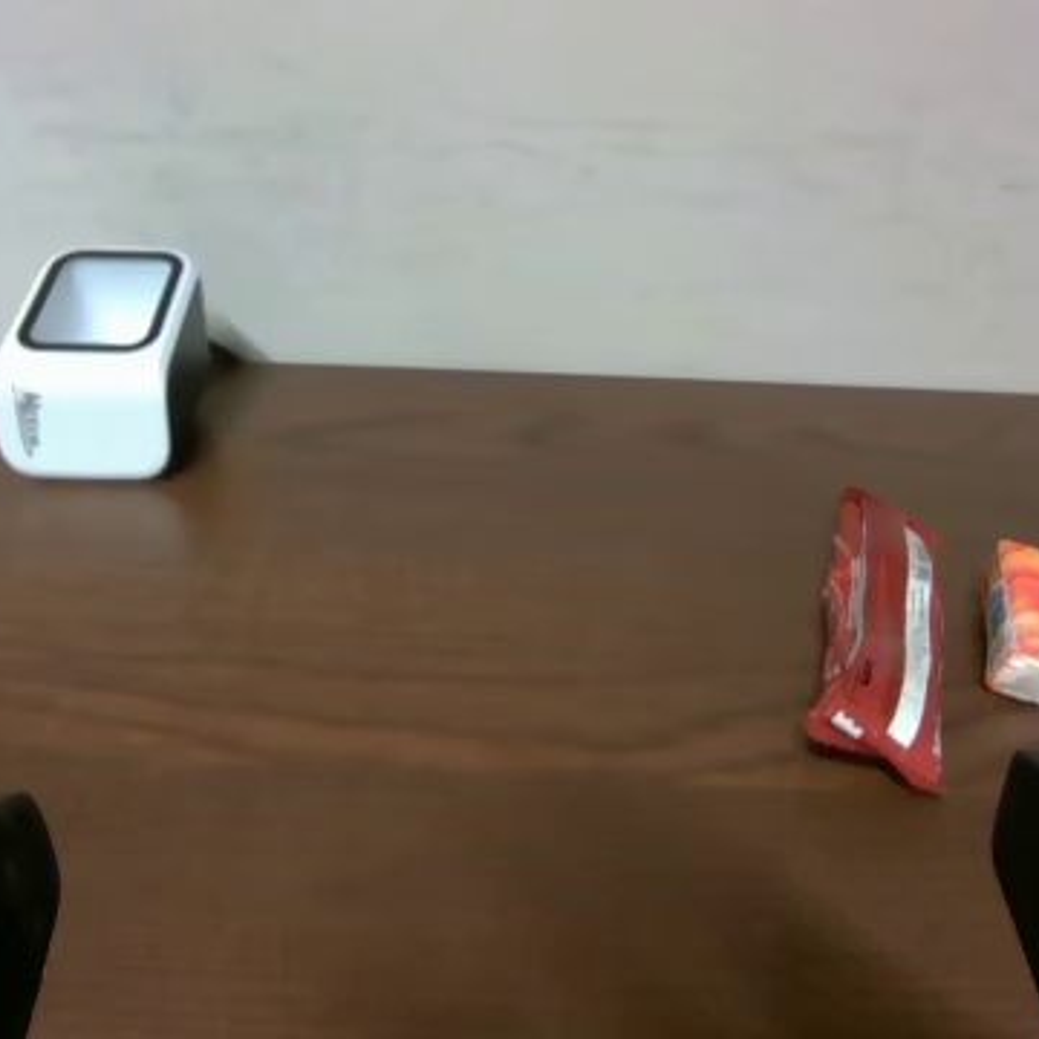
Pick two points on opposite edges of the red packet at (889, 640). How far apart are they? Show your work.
Physical size ≈ 4.3 cm
Edge pixels: (826, 640), (942, 640)
Size in pixels = 942 - 826 = 116 px
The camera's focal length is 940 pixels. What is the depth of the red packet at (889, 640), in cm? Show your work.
Depth = focal length · physical size / size in pixels = 940 · 4.3 / 116 = 34.8 cm
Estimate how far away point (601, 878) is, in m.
0.29
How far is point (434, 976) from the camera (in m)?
0.26
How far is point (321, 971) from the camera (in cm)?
25.9
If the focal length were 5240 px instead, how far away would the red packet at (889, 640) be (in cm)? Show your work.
Depth = focal length · physical size / size in pixels = 5240 · 4.3 / 116 = 194.2 cm
